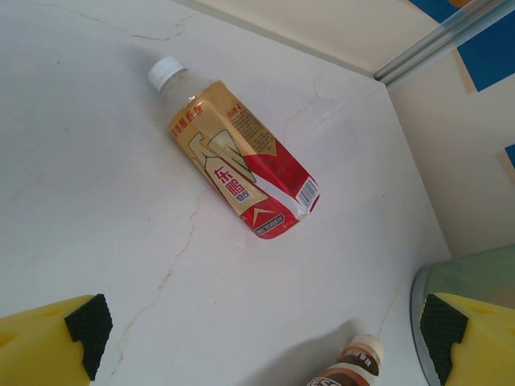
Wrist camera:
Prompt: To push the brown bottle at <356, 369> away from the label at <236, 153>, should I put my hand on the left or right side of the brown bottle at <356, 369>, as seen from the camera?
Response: left

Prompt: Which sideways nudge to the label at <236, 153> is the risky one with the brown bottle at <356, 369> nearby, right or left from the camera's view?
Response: right

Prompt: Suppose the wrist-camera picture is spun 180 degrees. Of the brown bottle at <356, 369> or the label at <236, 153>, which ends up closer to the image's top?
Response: the brown bottle

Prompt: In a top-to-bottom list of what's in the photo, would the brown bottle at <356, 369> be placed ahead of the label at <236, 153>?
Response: no

